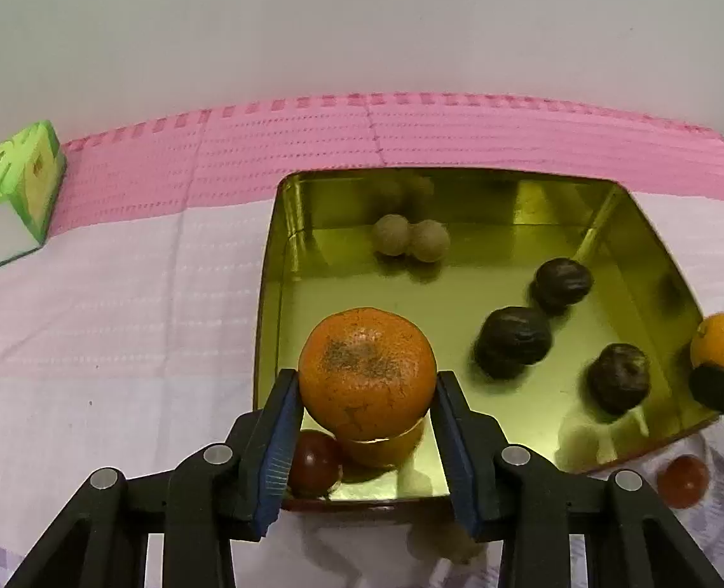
the surface at x=272, y=471 camera depth: 81 mm
the surface at x=386, y=192 / the surface at x=519, y=46 distance: 276 mm
the surface at x=651, y=138 to the surface at x=655, y=193 depth separation: 58 mm
